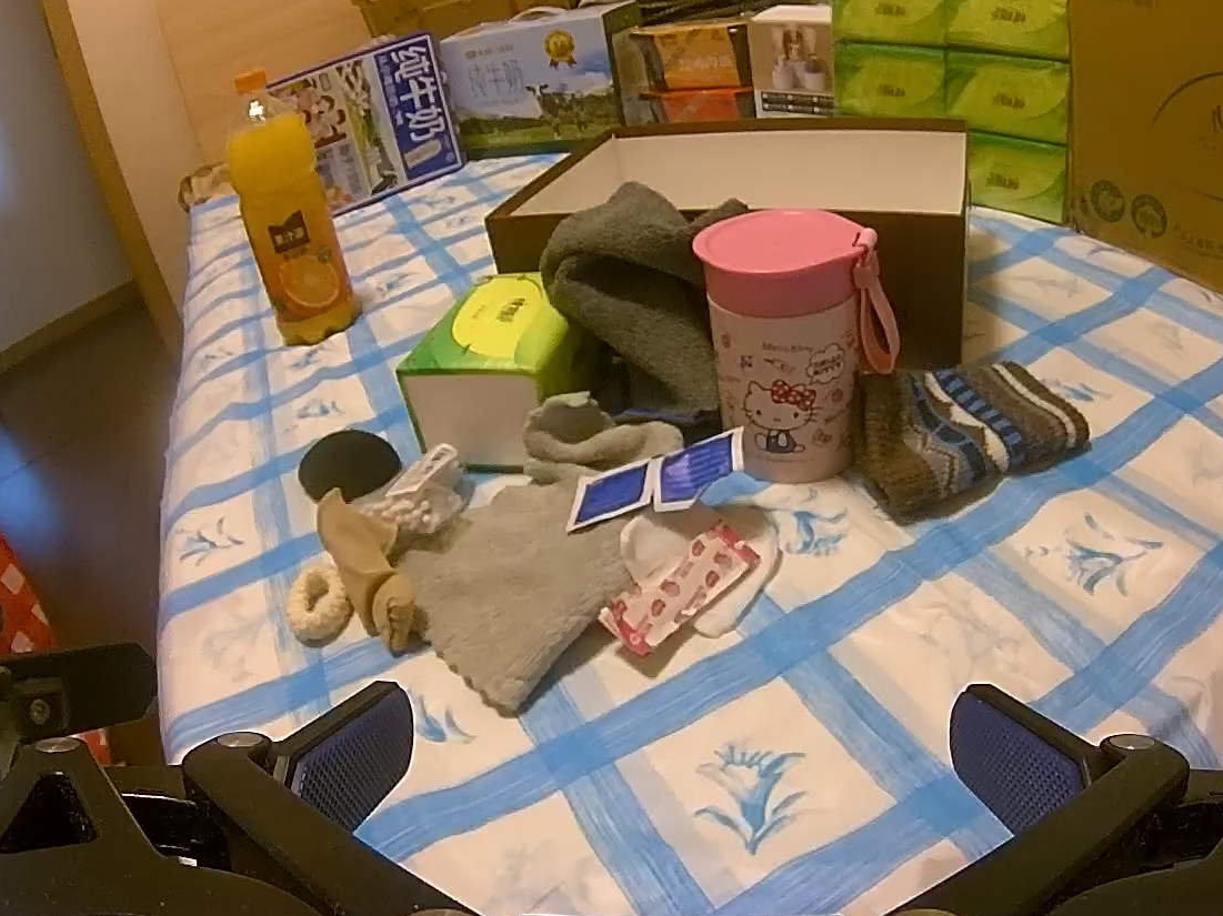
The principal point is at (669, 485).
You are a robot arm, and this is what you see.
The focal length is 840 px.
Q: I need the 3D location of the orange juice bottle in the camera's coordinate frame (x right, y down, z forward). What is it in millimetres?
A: (-365, -257, 678)
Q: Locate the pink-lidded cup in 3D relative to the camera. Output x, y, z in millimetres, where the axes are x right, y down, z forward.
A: (60, -94, 416)
